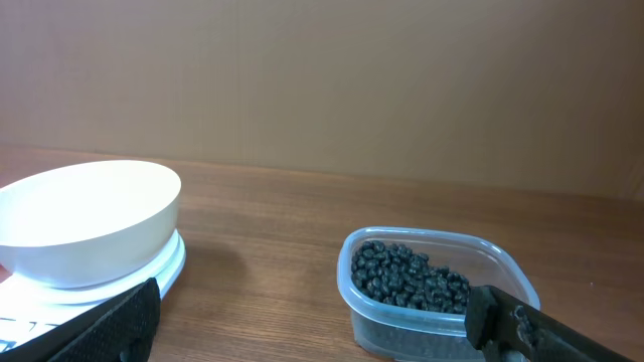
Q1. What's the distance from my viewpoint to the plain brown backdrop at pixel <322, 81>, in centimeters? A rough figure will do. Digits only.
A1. 57

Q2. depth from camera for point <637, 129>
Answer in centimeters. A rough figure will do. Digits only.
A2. 54

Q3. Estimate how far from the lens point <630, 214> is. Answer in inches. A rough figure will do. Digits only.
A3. 21

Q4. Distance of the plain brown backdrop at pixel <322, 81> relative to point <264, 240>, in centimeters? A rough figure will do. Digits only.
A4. 30

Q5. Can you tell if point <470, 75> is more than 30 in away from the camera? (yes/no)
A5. no

